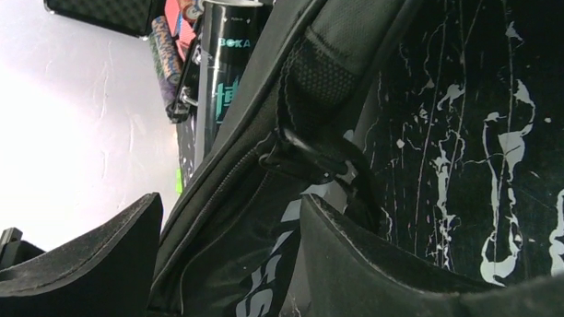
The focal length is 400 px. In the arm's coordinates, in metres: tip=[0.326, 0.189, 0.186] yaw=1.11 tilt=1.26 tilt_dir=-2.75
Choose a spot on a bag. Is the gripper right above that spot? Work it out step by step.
Bag: pixel (346, 47)
Where the gripper would land: (521, 164)
Offset right in the picture: about 0.018 m, ignoring height (the point only appears left of the landing spot because of the viewpoint)
Offset up in the picture: about 0.057 m
Picture right, in the arm's axes = (cos(yaw), sin(yaw)) = (cos(1.11), sin(1.11)) = (0.445, 0.896)
Picture up, in the arm's axes = (-sin(yaw), cos(yaw)) = (-0.896, 0.445)
Move = offset right * picture right + offset up * picture up = 0.018 * (0.445, 0.896) + 0.057 * (-0.896, 0.445) = (-0.043, 0.041) m
Target = tip + move = (0.326, 0.189) + (-0.043, 0.041) = (0.283, 0.230) m
Distance to move = sqrt((-0.043)^2 + 0.041^2) = 0.059 m
Lined up (within 0.02 m)? 0.059 >= 0.02, so no
